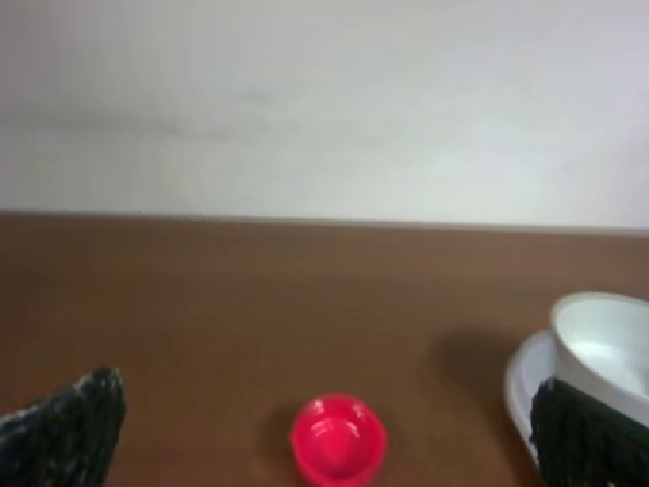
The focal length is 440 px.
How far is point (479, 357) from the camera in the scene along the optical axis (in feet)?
1.305

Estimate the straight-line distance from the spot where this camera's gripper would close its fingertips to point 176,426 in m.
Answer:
0.262

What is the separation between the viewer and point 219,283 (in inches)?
19.04

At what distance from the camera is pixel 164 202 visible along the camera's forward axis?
0.630 metres

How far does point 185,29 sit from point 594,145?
1.866 feet

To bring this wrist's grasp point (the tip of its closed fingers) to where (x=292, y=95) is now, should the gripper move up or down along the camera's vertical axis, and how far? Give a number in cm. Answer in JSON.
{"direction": "up", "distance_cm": 22.5}

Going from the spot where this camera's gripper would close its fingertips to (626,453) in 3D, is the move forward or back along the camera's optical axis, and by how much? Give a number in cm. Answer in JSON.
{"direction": "back", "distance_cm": 2.7}

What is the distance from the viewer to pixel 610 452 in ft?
0.236

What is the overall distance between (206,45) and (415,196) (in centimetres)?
34.3

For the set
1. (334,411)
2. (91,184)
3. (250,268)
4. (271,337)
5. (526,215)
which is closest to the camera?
(334,411)

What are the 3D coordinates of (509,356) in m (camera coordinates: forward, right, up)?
(0.402, 0.171, -0.105)

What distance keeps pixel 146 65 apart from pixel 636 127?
664 millimetres

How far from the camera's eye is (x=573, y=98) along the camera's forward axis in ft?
1.905

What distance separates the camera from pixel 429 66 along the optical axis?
0.557 metres

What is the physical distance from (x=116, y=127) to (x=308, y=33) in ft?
0.911

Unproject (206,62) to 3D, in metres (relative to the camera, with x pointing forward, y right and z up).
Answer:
(0.547, -0.147, 0.224)

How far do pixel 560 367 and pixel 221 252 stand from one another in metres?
0.389

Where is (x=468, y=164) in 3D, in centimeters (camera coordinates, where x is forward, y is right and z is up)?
(61.9, 20.5, 11.2)

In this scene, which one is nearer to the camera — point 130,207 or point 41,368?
point 41,368

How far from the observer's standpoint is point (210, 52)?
1.776 ft

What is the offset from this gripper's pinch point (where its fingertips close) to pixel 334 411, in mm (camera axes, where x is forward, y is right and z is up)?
(220, 6, -87)

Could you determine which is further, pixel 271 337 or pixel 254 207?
pixel 254 207

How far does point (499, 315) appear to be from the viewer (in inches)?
18.10

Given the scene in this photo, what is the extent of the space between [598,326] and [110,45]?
60.0 centimetres

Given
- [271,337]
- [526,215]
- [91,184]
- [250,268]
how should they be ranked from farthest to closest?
[526,215]
[91,184]
[250,268]
[271,337]

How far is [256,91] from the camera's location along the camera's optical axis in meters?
0.565

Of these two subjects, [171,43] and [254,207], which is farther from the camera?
[254,207]
